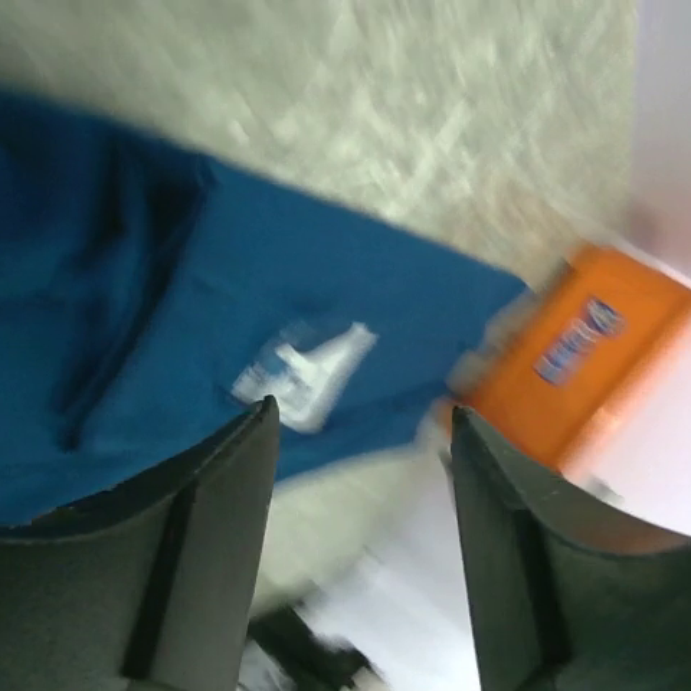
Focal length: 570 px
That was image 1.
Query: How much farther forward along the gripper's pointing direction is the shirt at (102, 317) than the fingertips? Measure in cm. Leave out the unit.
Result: 7.5
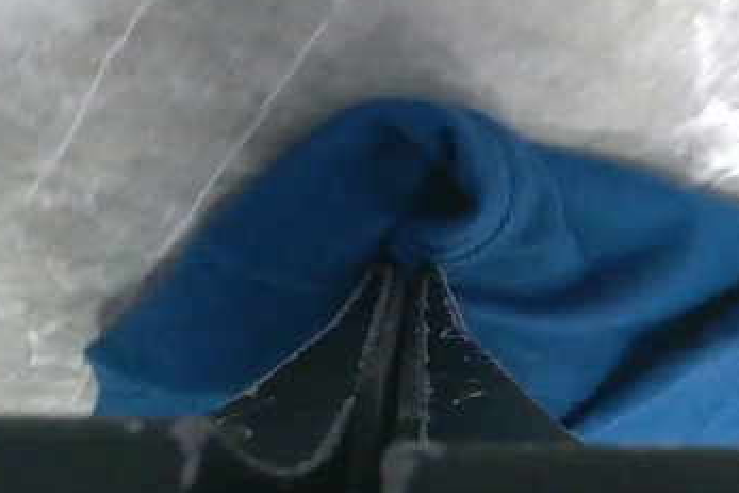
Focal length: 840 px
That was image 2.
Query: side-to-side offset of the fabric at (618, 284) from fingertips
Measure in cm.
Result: 4.1 right
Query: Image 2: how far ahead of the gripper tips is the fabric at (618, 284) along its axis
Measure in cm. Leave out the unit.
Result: 1.0
